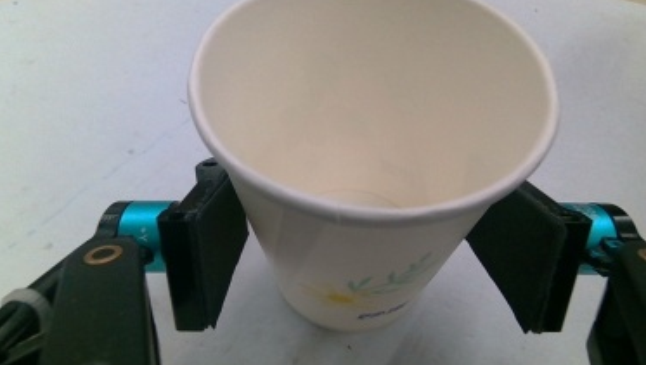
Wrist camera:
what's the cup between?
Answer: The cup is between the two black gripper pads.
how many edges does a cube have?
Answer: A cube has 12 edges.
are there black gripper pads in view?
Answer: Yes, one on each side.
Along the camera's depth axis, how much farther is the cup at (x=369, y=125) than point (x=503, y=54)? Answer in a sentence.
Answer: Taking point (x=503, y=54) as the reference, the cup at (x=369, y=125) is farther away by 32 millimetres.
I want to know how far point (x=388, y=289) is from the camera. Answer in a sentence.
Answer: Point (x=388, y=289) sits 74 millimetres from the camera.
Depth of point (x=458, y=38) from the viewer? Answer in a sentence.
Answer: Seen from the camera, point (x=458, y=38) lies at a depth of 80 millimetres.
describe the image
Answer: A white paper cup with a small floral print stands between two black gripper fingers with teal parts, over a pale surface.
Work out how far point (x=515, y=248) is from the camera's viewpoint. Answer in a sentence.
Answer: The scene depth at point (x=515, y=248) is 81 millimetres.
